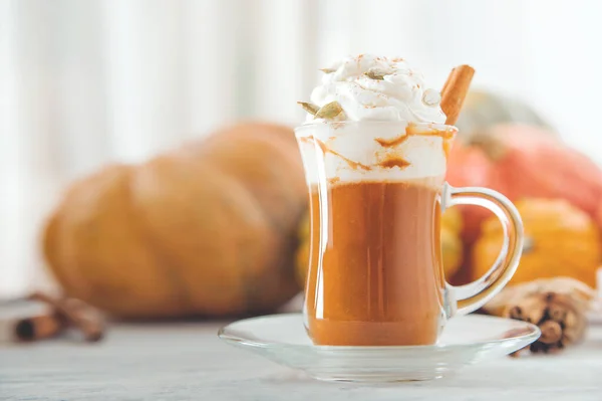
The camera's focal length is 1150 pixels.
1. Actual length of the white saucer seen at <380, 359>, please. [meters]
0.142m
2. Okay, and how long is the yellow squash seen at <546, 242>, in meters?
0.079m
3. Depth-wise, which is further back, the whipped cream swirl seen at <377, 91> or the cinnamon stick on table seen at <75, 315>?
The cinnamon stick on table
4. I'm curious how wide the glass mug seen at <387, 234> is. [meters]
0.108m
